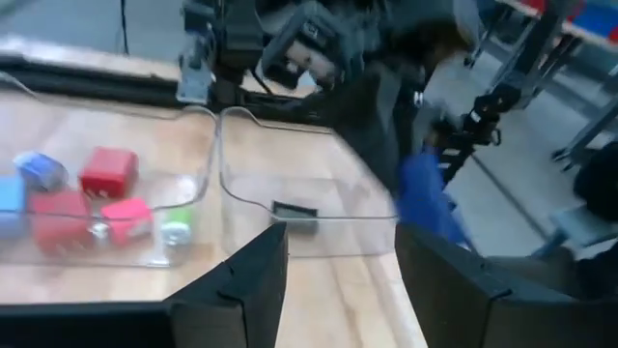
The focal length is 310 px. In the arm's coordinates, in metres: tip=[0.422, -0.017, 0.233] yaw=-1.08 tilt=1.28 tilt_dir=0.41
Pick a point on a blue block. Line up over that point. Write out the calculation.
Blue block: pixel (14, 194)
Spot straight below the gripper: below the picture
Offset right in the picture ≈ -0.269 m
Offset up in the picture ≈ 0.163 m
Picture right, in the arm's axes = (cos(yaw), sin(yaw)) = (cos(-1.08), sin(-1.08)) = (0.471, -0.882)
Picture up, in the arm's axes = (-sin(yaw), cos(yaw)) = (0.882, 0.471)
Move = offset right × picture right + offset up × picture up = -0.269 × (0.471, -0.882) + 0.163 × (0.882, 0.471) = (0.017, 0.314) m
Target = tip + move = (0.422, -0.017) + (0.017, 0.314) = (0.439, 0.297) m
Length of the move = √(0.017² + 0.314²) = 0.314 m
Lined up already (within 0.02 m)? 0.314 ≥ 0.02, so no
